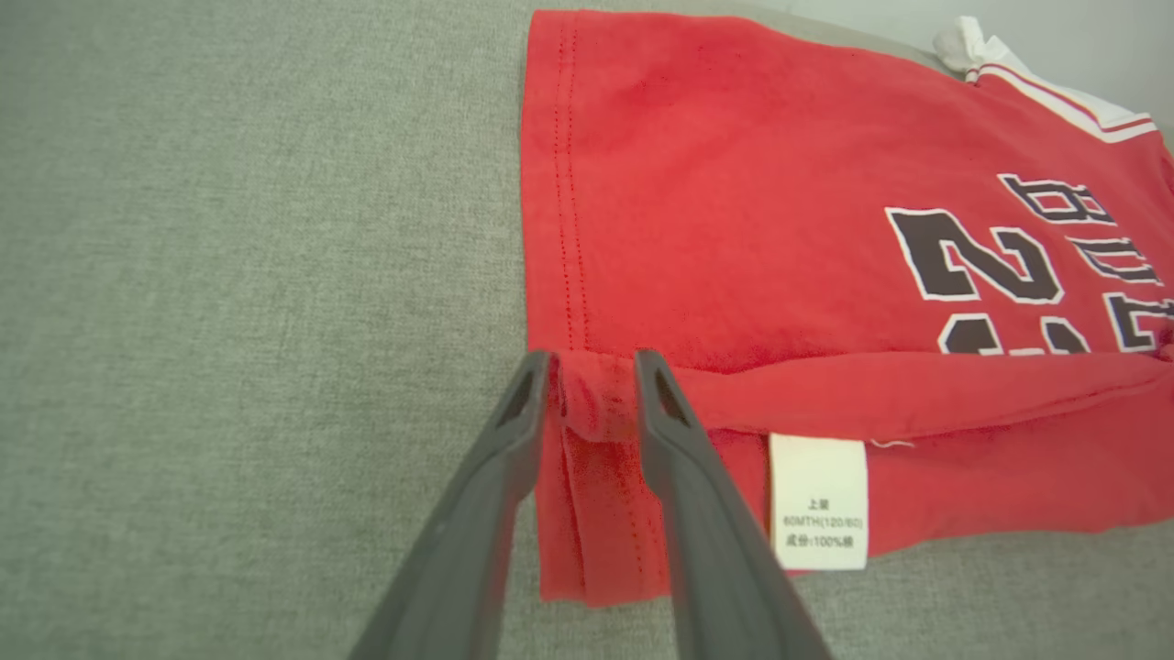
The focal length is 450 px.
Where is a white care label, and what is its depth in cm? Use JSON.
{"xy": [817, 500], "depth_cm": 10.5}
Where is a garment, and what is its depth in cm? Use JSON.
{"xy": [779, 183], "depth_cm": 16.3}
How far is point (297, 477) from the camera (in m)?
0.10
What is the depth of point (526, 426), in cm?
8.2
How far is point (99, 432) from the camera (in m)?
0.10
